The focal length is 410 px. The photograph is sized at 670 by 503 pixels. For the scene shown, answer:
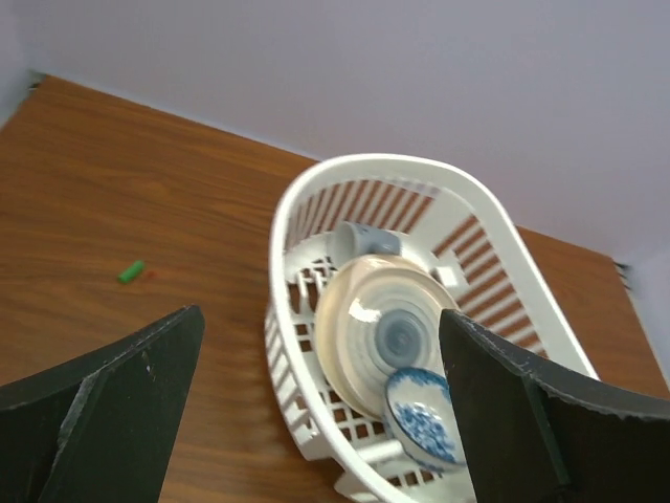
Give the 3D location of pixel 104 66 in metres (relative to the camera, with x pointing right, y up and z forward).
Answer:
(-0.351, 0.278, 0.597)

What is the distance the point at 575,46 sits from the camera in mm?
545

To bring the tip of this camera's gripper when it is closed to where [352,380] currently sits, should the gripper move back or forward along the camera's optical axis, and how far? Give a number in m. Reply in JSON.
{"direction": "forward", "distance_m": 0.308}

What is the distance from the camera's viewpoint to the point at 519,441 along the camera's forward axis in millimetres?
86

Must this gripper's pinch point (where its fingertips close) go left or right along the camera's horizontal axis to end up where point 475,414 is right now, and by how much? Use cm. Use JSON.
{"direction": "right", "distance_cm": 4.5}

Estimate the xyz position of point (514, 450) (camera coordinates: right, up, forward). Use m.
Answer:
(0.038, -0.043, 0.089)

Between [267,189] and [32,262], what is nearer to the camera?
[32,262]

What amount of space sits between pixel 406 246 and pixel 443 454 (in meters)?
0.30

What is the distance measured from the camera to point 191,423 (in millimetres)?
414

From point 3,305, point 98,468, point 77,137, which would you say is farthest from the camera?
point 77,137

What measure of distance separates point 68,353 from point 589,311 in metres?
0.81

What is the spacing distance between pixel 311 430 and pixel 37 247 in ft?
1.20

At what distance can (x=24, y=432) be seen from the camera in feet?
0.21

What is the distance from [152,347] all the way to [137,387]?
0.037 feet

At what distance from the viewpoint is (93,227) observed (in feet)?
1.62

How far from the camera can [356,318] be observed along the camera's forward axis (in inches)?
19.26

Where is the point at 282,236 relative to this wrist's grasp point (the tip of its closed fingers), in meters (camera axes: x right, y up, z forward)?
(-0.048, 0.042, 0.237)

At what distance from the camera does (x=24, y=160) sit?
1.676 feet

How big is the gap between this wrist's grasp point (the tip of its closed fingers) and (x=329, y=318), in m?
0.33

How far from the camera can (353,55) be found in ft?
1.87

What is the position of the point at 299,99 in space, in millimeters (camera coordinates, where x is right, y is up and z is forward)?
(-64, 240, 627)

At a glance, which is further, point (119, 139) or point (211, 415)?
point (119, 139)

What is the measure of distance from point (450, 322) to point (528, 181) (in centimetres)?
68.6

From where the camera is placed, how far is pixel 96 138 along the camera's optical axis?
22.42 inches

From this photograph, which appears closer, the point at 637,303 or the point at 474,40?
the point at 474,40

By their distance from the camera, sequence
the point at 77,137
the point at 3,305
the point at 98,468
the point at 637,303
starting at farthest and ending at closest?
the point at 637,303 > the point at 77,137 > the point at 3,305 > the point at 98,468

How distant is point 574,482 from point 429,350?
1.522 feet
